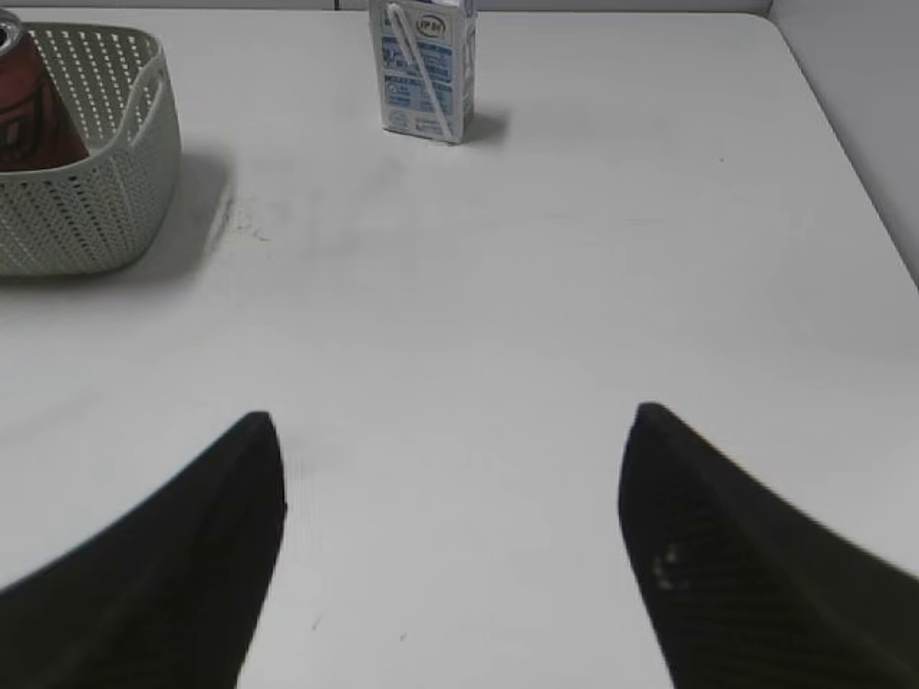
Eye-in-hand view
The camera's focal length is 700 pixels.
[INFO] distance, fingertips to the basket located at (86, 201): 348 millimeters
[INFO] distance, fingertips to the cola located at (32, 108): 368 millimeters
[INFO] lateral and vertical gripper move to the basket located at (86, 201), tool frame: left by 197 millimeters, down by 29 millimeters
